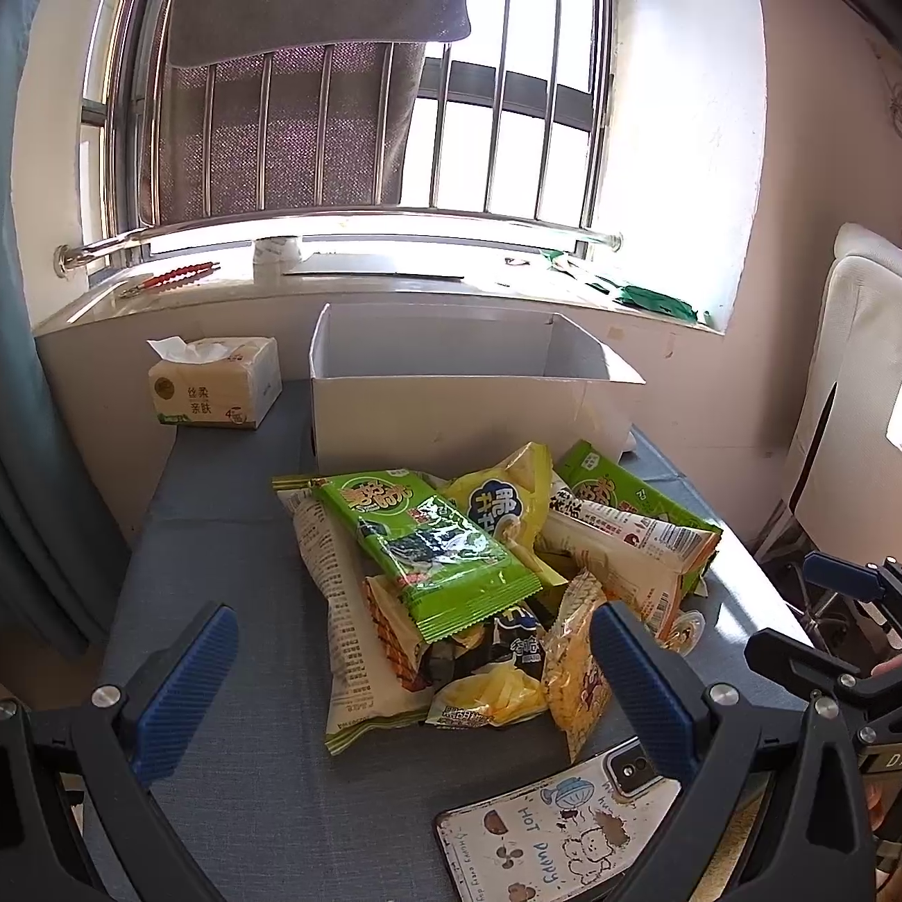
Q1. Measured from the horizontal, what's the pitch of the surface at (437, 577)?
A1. About 12 degrees.

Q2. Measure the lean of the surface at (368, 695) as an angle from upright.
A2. About 53 degrees.

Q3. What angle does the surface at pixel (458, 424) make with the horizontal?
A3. About 90 degrees.

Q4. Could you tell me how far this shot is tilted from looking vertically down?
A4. About 56 degrees.

